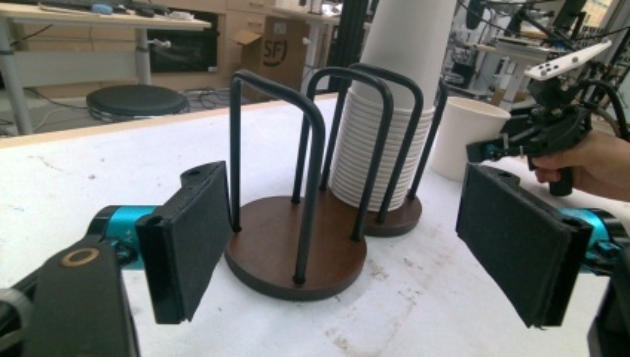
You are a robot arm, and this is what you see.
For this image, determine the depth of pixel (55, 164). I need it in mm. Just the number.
296
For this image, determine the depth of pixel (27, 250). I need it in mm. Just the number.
207
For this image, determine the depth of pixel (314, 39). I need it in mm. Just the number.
2363
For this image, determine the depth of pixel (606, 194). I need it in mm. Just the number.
370
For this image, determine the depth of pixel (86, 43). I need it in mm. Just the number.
1869
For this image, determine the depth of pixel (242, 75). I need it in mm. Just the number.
165
